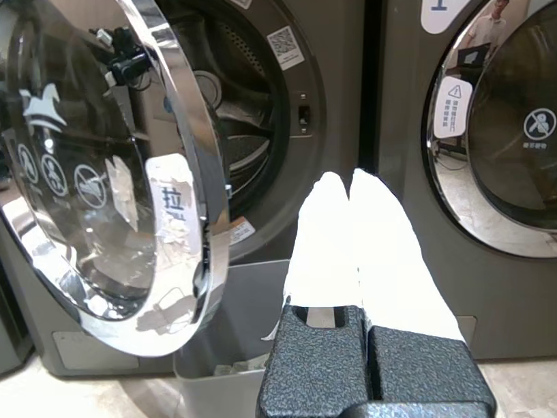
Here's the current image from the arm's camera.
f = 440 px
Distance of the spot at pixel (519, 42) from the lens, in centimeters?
64.9 cm
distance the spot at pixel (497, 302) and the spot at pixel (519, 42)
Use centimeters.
50.6 cm
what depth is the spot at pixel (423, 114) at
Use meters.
0.708 m
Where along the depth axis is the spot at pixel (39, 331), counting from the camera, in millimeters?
931 mm
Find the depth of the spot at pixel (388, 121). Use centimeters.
73.4 cm
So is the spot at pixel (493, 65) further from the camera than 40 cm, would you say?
Yes
